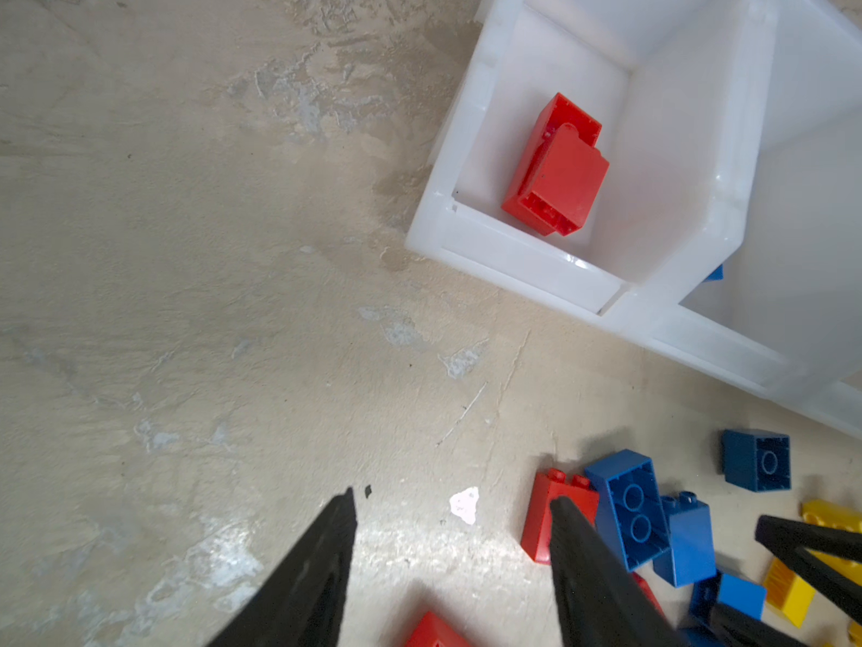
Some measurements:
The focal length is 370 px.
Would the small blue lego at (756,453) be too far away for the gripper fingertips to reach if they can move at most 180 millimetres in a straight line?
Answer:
Yes
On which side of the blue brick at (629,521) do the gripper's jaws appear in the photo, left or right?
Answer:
Left
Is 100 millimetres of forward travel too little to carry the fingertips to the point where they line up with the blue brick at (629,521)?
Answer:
No
